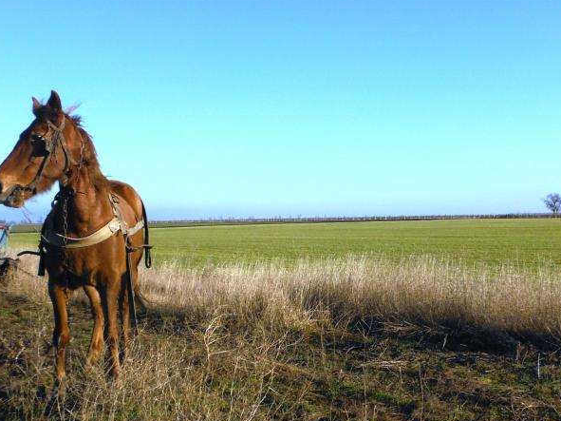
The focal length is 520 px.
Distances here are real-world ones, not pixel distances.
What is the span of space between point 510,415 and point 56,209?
4.40 m

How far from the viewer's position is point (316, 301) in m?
8.58

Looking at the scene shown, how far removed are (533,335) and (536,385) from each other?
1717 mm

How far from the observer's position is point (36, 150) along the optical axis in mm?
4746

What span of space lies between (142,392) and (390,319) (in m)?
4.38

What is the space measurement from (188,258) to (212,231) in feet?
146

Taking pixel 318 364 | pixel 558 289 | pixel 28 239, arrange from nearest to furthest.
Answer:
pixel 318 364, pixel 558 289, pixel 28 239

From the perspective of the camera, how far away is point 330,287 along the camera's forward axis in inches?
352

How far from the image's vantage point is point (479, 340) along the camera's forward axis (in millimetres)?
6326

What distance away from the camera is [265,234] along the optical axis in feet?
200

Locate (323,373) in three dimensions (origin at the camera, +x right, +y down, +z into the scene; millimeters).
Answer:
(443, 1654, 5202)

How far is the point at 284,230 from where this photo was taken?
73.0m

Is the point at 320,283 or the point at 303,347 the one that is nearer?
the point at 303,347

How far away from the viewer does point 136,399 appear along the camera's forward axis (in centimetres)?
395

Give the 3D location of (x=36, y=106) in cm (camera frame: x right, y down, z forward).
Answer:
(-212, -90, 491)

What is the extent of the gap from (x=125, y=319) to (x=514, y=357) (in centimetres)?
436

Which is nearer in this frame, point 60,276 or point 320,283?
point 60,276

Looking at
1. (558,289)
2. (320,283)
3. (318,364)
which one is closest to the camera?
(318,364)

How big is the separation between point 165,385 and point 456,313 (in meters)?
4.50

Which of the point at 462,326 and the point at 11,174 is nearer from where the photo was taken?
the point at 11,174

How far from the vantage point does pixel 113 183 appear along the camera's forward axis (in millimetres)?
6952

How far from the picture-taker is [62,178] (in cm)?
499

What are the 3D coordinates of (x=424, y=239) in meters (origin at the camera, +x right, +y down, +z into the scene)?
(11.89, 2.46, 41.51)
